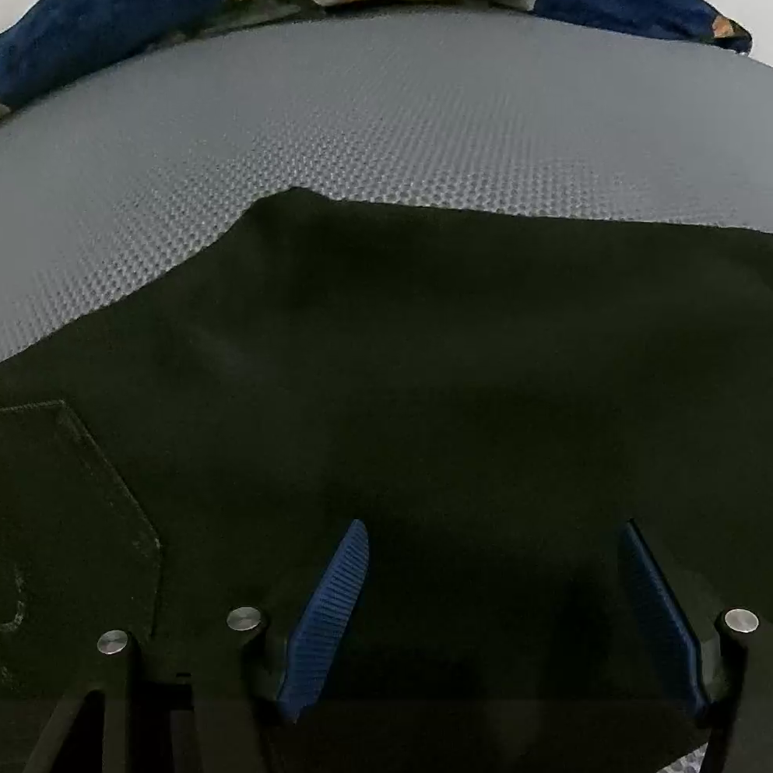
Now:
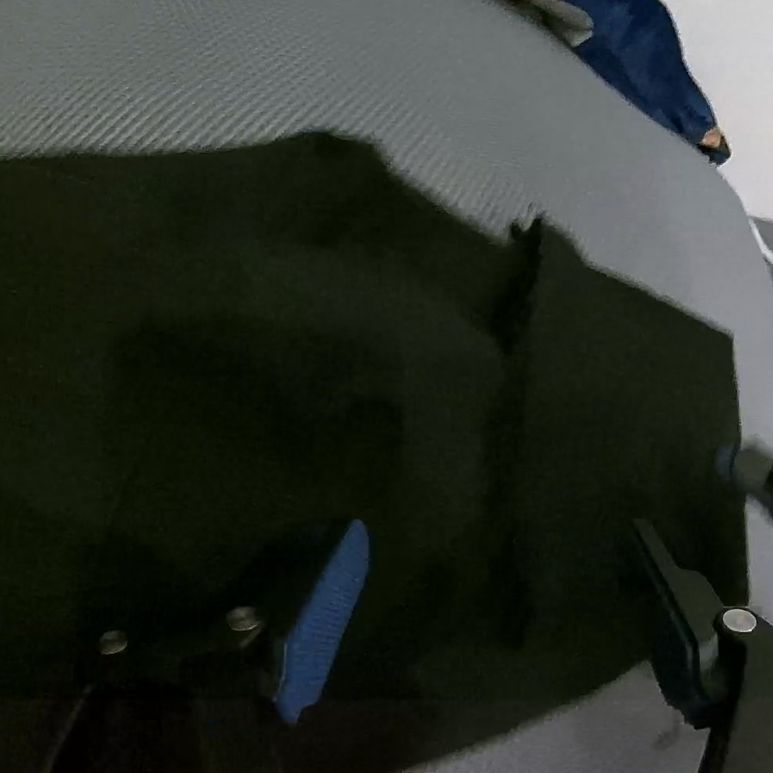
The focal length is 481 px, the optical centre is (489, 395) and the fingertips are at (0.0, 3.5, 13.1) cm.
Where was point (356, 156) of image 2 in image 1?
[295, 209]
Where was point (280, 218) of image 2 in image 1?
[254, 298]
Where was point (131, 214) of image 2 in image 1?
[122, 353]
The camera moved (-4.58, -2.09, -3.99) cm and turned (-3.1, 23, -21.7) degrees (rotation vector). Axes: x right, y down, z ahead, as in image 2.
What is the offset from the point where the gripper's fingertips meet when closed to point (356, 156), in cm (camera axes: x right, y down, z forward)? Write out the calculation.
In image 1: (295, 209)
Lens distortion: significant, but it mostly cancels in the depth
Without the rotation = (295, 209) rotated by (3.1, -23, 21.7) degrees = (133, 5)
Parallax in x = 133 − 356 = -223 px
Pixels from centre = 133 − 489 = -356 px
Depth = (focal length × move right − pixels from centre × move ahead) / parallax = (481 × (-4.58) − (-356) × (-3.99)) / (-223) = (-2202.98 − 1420.44) / (-223) = -3623.42 / (-223) = 16.2 cm
Right of the camera ≈ -5.1 cm
Down from the camera ≈ -9.1 cm
From the fingertips = (right, down, depth) − fingertips = (-5.1, -9.1, 16.2) − (0.0, 3.5, 13.1) = (-5.1, -12.6, 3.1) cm
Would the fingertips close on that exact spot? no
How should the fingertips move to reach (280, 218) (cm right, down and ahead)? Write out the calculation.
In image 1: (254, 298)
Lens distortion: significant, but it mostly cancels in the depth
Without the rotation = (254, 298) rotated by (3.1, -23, 21.7) degrees = (22, 78)
Parallax in x = 22 − 280 = -258 px
Pixels from centre = 22 − 489 = -467 px
Depth = (focal length × move right − pixels from centre × move ahead) / parallax = (481 × (-4.58) − (-467) × (-3.99)) / (-258) = (-2202.98 − 1863.33) / (-258) = -4066.31 / (-258) = 15.8 cm
Right of the camera ≈ -7.7 cm
Down from the camera ≈ -6.6 cm
From the fingertips = (right, down, depth) − fingertips = (-7.7, -6.6, 15.8) − (0.0, 3.5, 13.1) = (-7.7, -10.1, 2.7) cm
Would the fingertips close on that exact spot? no
